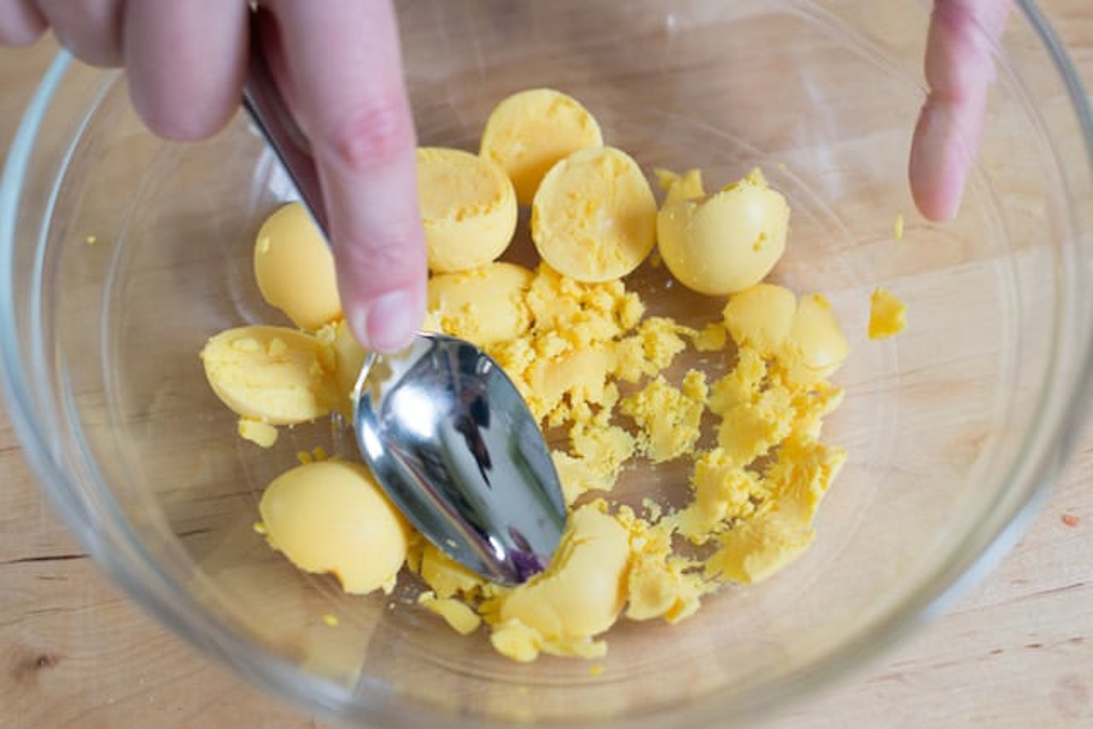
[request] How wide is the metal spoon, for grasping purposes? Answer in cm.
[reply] 3.3 centimeters
